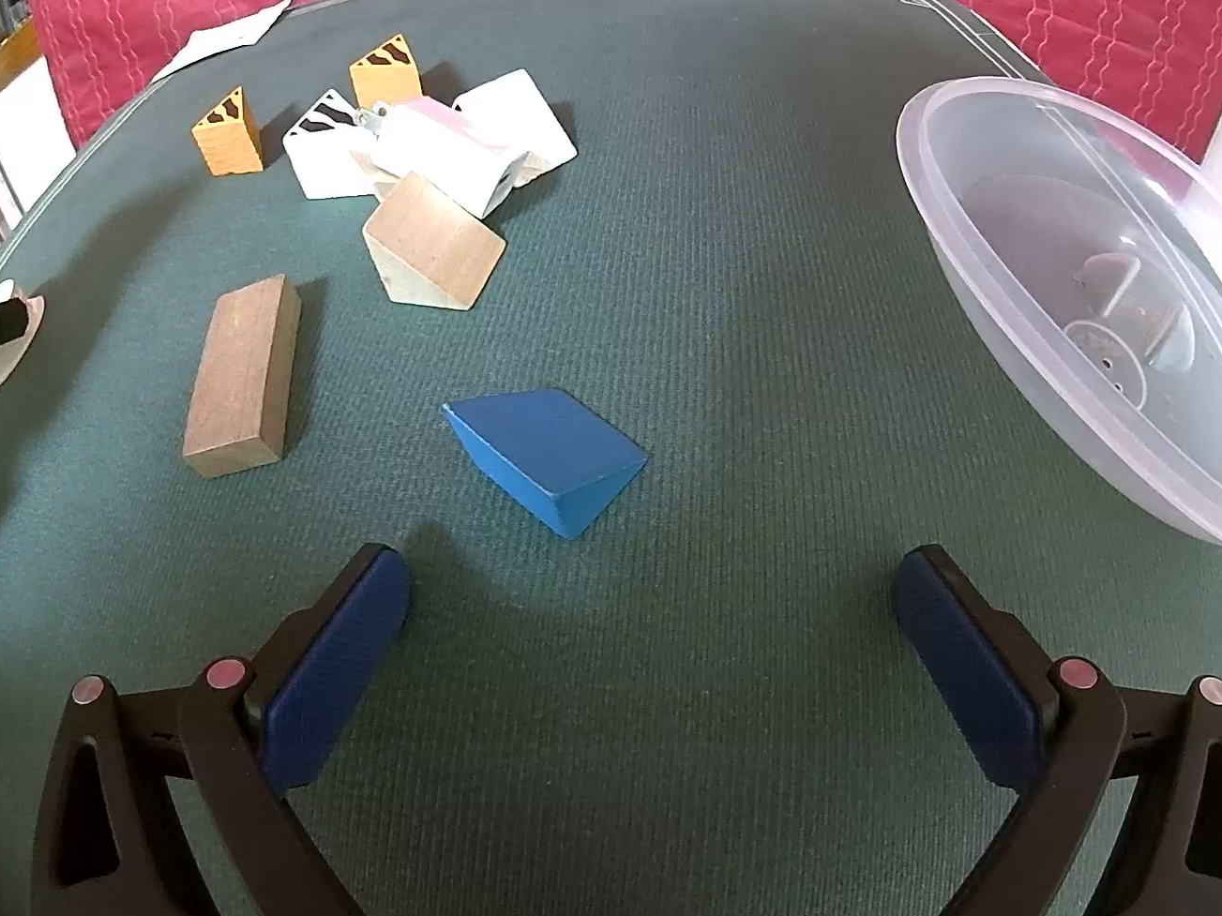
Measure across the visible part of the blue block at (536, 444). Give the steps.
Real size ≈ 2.5 cm
Opposite edges: (501, 488), (573, 398)
Apparent size = √((573 − 501)² + (488 − 398)²) = 115 px
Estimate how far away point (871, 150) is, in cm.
21.1
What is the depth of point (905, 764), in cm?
8.7
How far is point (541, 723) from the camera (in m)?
0.095
